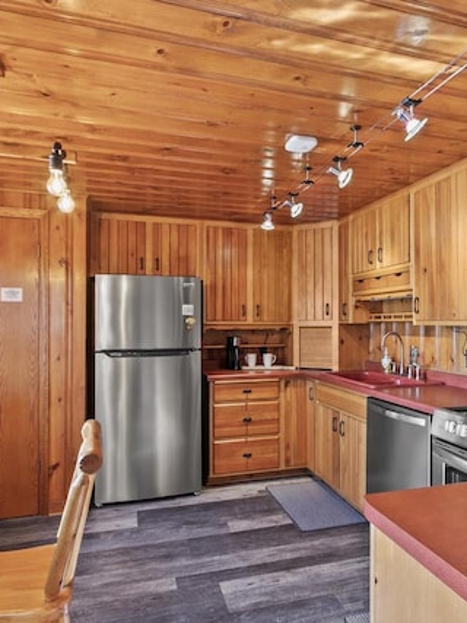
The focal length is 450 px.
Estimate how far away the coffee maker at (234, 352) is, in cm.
439.1
